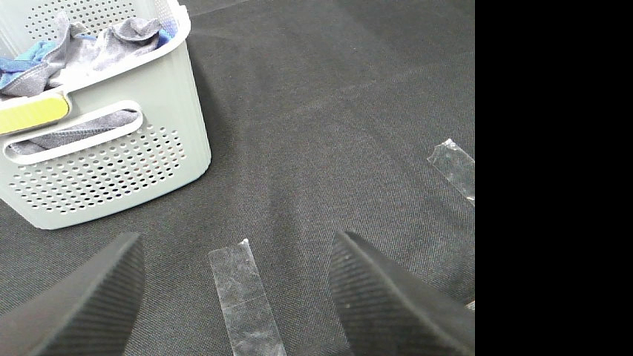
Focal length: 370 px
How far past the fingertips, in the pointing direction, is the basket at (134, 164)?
26.0 centimetres
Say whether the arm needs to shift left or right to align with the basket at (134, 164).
left
